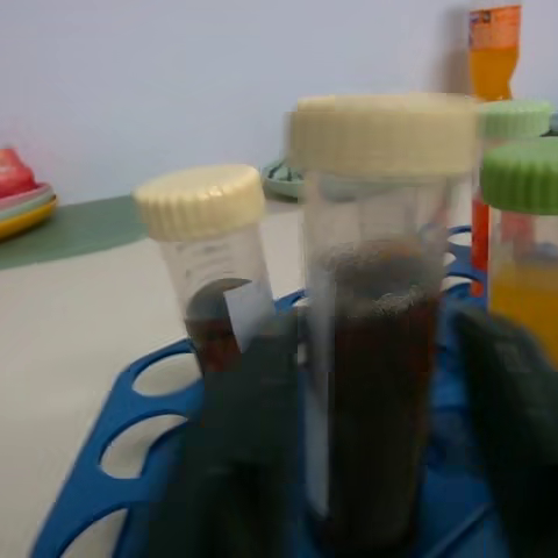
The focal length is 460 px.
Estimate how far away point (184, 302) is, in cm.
13.3
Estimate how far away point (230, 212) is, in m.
0.12
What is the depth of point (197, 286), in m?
0.13
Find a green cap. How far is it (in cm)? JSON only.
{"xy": [542, 174], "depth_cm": 10.5}
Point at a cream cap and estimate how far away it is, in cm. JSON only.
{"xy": [201, 202], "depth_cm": 12.1}
